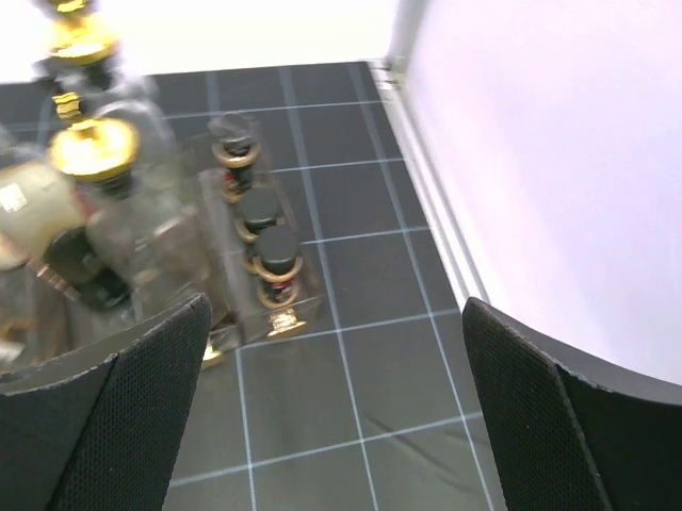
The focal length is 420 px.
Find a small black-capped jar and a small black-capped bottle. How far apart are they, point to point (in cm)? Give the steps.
Small black-capped jar: pixel (278, 261), depth ≈ 35.1 cm
Small black-capped bottle: pixel (236, 148), depth ≈ 40.9 cm
Difference across the image ≈ 12.1 cm
Depth difference = 40.9 − 35.1 = 5.8 cm
Straight-line distance = √(difference across the image² + depth difference²) = √(12.1² + 5.8²) = 13.4 cm
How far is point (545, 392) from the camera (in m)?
0.089
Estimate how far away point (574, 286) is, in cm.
39.4
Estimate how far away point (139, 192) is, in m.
0.226
